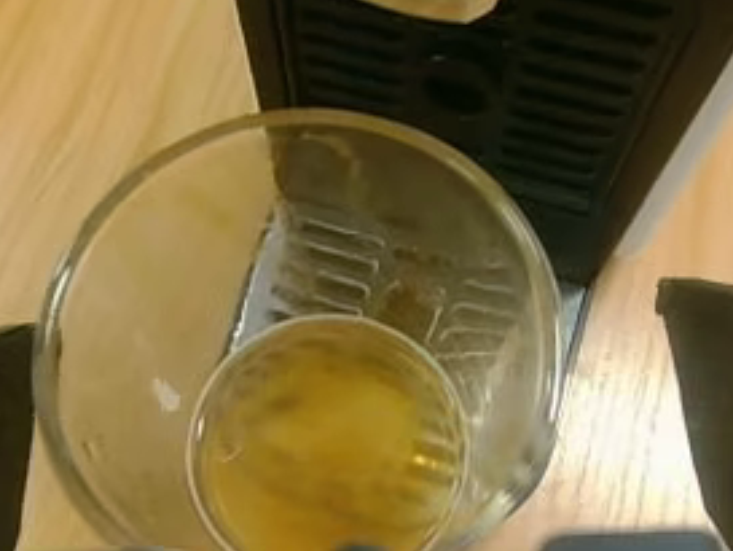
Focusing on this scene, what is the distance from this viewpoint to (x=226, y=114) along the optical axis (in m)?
0.26

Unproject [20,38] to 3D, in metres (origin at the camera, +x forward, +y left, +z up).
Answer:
(0.273, 0.114, 0.077)

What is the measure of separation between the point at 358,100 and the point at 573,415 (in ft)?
0.34

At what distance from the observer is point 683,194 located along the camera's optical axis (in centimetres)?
24.4

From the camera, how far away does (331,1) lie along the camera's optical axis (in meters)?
0.15

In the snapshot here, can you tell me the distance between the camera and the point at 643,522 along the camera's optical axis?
0.660ft

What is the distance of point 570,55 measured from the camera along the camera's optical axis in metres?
0.14

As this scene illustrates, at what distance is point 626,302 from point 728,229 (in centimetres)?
3.9

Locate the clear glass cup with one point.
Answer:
[302, 345]

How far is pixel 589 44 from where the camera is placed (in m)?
0.14

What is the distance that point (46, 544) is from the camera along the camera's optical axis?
7.74 inches

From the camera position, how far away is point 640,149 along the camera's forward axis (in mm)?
156

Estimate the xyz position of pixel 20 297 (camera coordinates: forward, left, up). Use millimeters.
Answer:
(231, 100, -6)

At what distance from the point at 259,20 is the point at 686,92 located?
0.253 ft
